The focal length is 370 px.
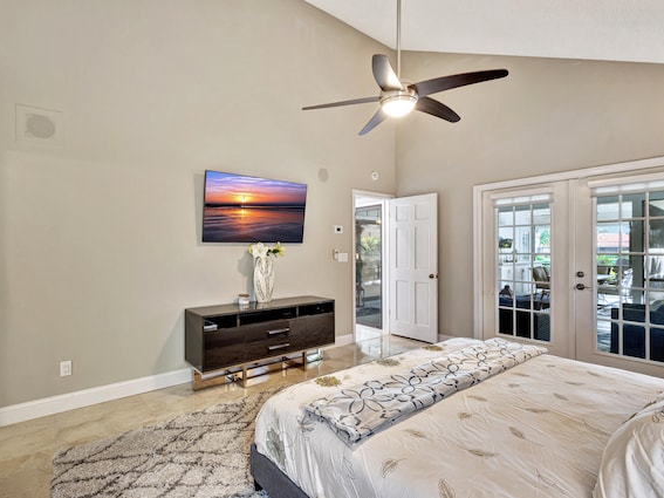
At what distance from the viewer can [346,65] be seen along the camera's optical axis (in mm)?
4837

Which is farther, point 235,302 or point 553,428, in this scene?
point 235,302

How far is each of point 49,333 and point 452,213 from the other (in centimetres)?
448

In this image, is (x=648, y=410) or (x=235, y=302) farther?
(x=235, y=302)

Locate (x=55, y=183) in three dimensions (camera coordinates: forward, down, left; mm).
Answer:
(2819, -524, 2211)

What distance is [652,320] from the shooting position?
348 cm

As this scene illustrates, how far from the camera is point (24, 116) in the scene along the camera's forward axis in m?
2.70

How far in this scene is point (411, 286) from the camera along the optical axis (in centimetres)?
522

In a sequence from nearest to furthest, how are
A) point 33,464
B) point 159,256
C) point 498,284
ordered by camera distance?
point 33,464, point 159,256, point 498,284

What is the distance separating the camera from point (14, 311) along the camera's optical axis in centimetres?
267

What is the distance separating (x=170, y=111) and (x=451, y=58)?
11.8 feet

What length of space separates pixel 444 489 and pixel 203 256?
10.2 feet

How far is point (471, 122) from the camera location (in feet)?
15.2

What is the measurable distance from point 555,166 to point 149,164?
13.5ft

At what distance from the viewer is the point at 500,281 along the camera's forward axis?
4506 millimetres

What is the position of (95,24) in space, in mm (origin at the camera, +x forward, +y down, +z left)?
(2974, -1885, 1987)

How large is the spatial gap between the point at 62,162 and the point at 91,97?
603mm

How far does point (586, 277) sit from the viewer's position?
3.83 metres

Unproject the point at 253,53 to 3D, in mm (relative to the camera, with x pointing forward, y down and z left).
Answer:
(3949, -2134, 863)

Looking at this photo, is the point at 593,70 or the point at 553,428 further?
the point at 593,70

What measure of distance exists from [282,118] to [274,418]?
343 cm

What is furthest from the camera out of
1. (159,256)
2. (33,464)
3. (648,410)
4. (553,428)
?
(159,256)

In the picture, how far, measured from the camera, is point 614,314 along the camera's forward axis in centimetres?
370
